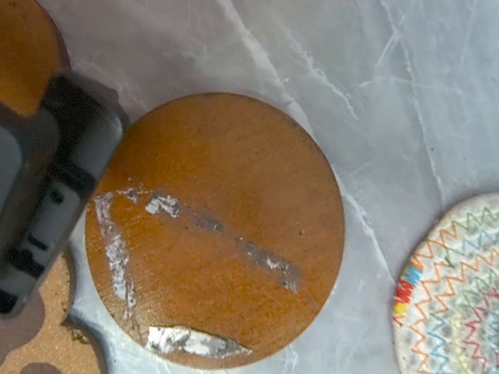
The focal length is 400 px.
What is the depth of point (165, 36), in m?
0.184
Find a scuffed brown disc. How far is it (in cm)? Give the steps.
Pixel: (217, 203)
Endpoints: (157, 353), (278, 111)
Span in pixels = √((278 − 157)² + (353 − 111)²) = 271 px
True span ≈ 10.8 cm
Depth = focal length × true span / span in pixels = 400 × 10.8 / 271 = 15.9 cm
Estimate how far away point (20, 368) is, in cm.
17.3
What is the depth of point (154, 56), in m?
0.183
